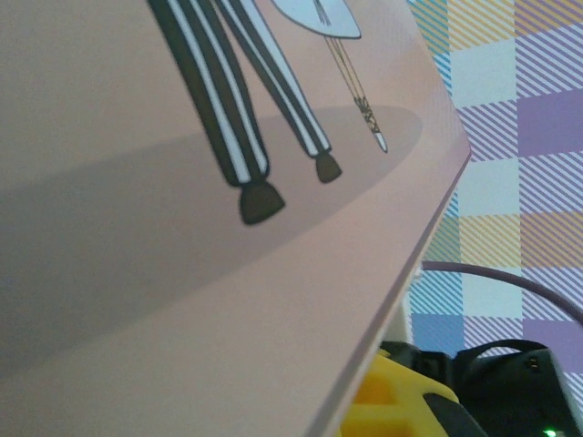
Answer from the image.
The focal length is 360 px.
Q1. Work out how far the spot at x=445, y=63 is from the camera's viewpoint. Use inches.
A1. Roughly 22.2 in.

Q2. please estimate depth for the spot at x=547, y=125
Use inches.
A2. I'd estimate 20.6 in.

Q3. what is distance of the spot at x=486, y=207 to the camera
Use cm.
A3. It's roughly 57.5 cm from the lens.

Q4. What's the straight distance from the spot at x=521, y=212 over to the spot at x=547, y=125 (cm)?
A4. My estimate is 13.4 cm.

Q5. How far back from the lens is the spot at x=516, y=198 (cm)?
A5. It's about 55.6 cm away.

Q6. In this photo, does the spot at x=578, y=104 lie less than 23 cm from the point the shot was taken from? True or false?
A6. False

